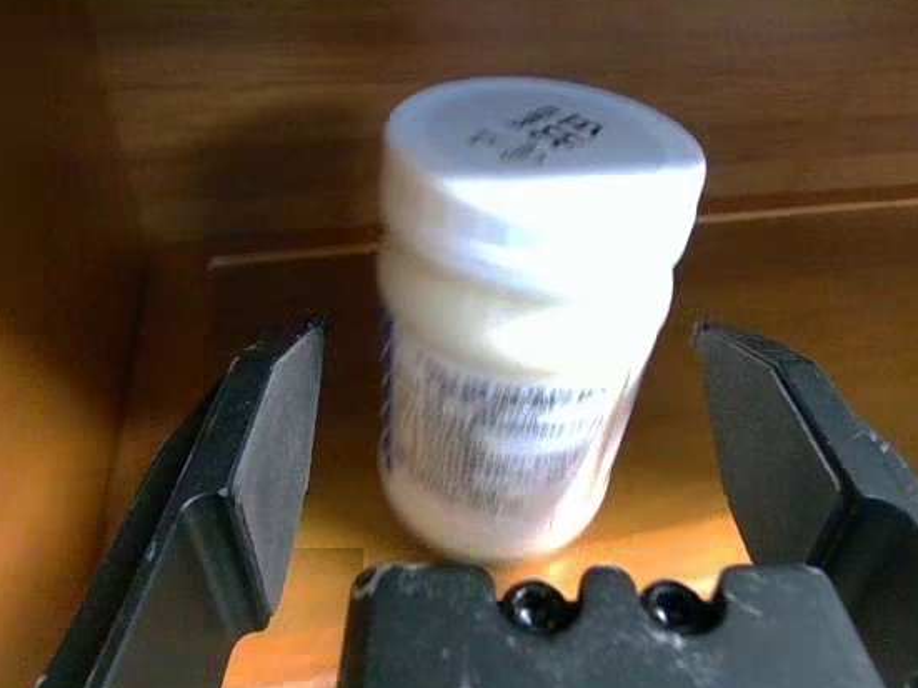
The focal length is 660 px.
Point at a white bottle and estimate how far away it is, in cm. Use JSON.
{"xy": [538, 199], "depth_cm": 10.2}
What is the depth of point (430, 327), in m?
0.114
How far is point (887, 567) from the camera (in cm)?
7.1
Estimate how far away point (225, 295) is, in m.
0.216
